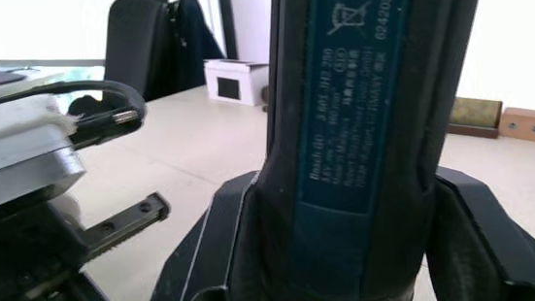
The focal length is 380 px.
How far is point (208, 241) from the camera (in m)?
0.065
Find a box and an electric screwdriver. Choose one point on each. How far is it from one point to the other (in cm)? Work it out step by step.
Box: pixel (234, 81), depth ≈ 73.2 cm
Electric screwdriver: pixel (375, 11), depth ≈ 5.8 cm
Gap in the image plane ≈ 19.4 cm
Depth gap = 73.2 − 5.8 = 67.4 cm
Total distance = √(gap in the image plane² + depth gap²) = √(19.4² + 67.4²) = 70.1 cm
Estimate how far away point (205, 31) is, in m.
0.899
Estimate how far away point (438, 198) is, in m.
0.076
